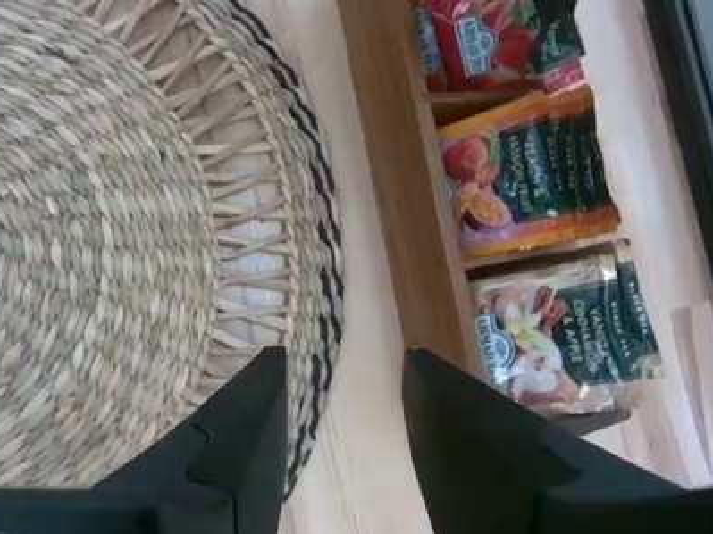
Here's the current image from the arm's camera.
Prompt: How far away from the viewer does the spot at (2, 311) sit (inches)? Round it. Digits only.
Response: 8

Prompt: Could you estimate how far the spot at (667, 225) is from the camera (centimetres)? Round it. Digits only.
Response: 40

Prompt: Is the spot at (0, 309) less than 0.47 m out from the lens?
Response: Yes

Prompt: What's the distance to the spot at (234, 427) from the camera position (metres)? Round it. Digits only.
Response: 0.07

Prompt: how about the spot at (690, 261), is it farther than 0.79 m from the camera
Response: No

